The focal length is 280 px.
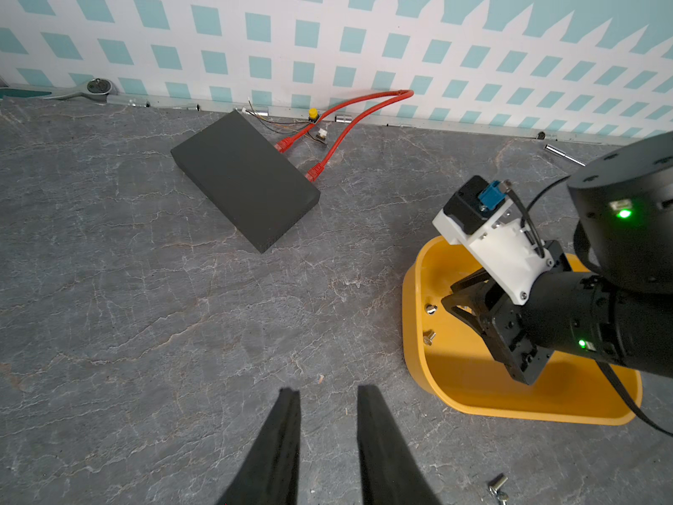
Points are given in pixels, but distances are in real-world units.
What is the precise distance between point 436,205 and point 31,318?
0.481 meters

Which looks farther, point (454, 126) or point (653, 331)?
point (454, 126)

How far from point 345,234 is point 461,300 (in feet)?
0.496

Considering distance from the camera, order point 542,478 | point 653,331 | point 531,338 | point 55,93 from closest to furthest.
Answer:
point 653,331, point 531,338, point 542,478, point 55,93

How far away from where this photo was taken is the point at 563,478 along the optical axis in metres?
0.322

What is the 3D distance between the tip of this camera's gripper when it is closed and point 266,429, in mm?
27

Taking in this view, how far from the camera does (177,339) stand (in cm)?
28.3

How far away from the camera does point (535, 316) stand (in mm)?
222

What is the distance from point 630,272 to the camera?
15.3cm

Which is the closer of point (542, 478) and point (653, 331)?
point (653, 331)

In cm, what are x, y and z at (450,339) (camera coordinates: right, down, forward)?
(13.4, 9.6, 34.4)

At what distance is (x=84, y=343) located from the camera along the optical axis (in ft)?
0.867

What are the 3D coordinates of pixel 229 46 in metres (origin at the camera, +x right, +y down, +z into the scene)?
(-0.138, -0.248, 0.350)

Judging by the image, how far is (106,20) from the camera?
30.7cm

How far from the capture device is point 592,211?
0.515 feet

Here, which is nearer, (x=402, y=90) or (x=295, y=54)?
(x=295, y=54)

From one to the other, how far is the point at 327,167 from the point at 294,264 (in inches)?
5.61

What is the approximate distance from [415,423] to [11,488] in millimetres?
358

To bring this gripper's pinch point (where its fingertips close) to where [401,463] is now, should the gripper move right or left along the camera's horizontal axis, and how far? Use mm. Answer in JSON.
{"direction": "right", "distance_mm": 19}

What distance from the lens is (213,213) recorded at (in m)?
0.335

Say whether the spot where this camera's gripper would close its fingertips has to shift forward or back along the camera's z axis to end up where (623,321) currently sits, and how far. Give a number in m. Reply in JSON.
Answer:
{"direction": "forward", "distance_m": 0.078}

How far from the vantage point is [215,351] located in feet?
0.942

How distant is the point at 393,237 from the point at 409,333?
0.408ft

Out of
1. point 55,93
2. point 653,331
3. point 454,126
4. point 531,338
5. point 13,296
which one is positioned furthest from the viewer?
point 454,126

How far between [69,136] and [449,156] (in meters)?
0.520

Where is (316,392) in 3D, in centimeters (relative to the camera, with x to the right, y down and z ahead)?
(-2.1, 13.5, 29.5)

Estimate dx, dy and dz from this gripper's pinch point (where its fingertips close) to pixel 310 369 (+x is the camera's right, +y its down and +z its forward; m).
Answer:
(-0.024, 0.068, 0.205)
